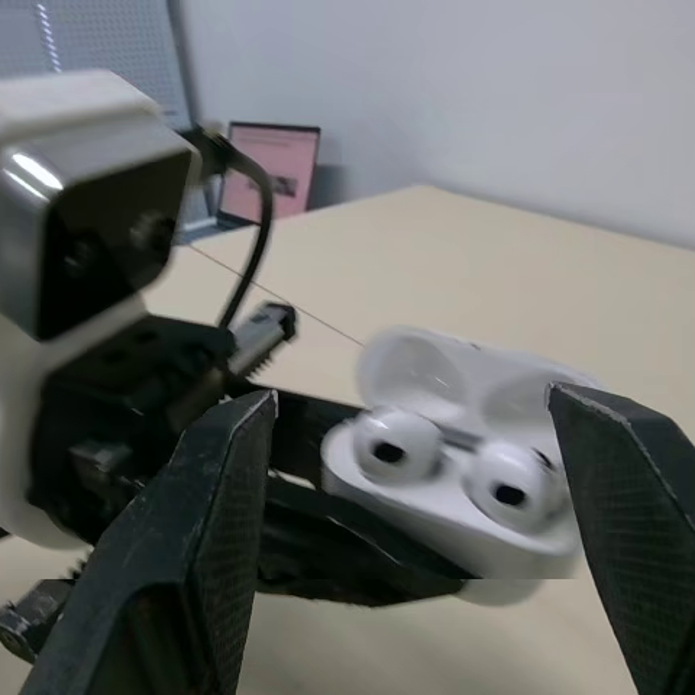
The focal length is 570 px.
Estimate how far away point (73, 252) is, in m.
0.11
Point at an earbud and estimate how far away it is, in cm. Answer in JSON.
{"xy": [396, 442], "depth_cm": 11.4}
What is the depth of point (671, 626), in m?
0.06
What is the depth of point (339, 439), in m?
0.13
